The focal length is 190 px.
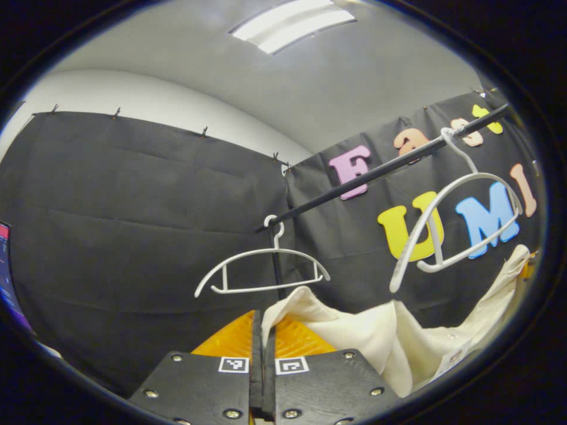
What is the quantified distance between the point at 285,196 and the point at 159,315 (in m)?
1.136

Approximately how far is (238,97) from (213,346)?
2.342m

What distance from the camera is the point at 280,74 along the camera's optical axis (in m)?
1.512

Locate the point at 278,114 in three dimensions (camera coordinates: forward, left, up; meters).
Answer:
(2.123, 0.029, 1.417)

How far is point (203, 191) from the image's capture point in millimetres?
901

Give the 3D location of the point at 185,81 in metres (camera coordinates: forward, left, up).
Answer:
(1.312, 0.961, 1.573)

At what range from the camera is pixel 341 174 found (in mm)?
1158

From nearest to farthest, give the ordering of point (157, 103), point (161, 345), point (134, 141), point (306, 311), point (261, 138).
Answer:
point (306, 311), point (161, 345), point (134, 141), point (157, 103), point (261, 138)

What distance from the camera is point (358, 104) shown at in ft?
6.467

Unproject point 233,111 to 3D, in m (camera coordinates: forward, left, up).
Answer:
(1.697, 0.504, 1.234)

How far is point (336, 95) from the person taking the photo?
1850 millimetres

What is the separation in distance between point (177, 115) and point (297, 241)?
1368 millimetres

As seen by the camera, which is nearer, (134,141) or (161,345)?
(161,345)

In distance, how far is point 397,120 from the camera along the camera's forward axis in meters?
0.948

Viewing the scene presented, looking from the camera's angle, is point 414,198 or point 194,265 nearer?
point 194,265

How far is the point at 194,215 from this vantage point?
0.805m

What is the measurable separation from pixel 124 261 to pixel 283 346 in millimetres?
731

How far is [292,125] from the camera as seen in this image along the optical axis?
2349 millimetres

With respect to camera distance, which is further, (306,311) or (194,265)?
(194,265)

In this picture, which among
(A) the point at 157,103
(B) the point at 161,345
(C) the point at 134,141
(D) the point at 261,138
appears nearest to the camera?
(B) the point at 161,345

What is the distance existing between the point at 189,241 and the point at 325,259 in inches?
27.14

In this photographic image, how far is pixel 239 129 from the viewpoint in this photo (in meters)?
1.619

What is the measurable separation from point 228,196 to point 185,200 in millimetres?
262
